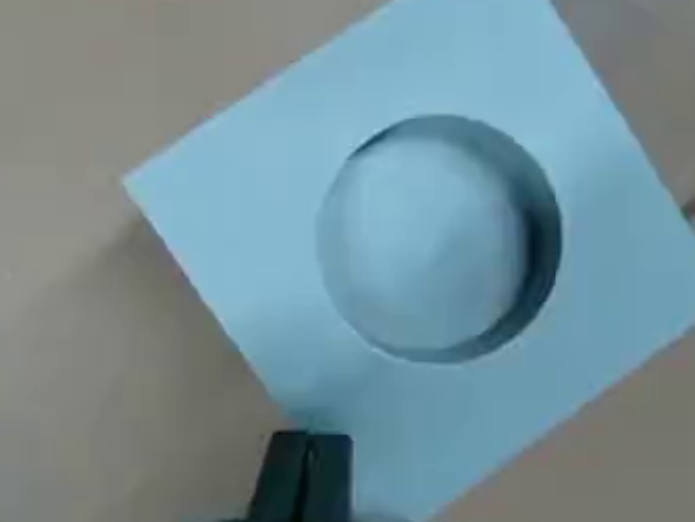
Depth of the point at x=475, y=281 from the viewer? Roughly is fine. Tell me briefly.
Approximately 174 mm.
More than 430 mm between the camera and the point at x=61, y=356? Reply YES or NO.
NO
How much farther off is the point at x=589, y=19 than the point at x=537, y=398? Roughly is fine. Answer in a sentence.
The point at x=589, y=19 sits 76 mm further back.
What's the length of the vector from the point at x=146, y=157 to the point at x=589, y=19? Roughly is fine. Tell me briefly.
Approximately 139 mm.
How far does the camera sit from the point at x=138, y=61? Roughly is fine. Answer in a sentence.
It's roughly 230 mm from the lens.
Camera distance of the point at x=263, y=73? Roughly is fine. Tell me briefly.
About 234 mm.
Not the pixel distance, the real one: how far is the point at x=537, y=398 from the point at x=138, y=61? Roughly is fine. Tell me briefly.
Somewhere around 146 mm.
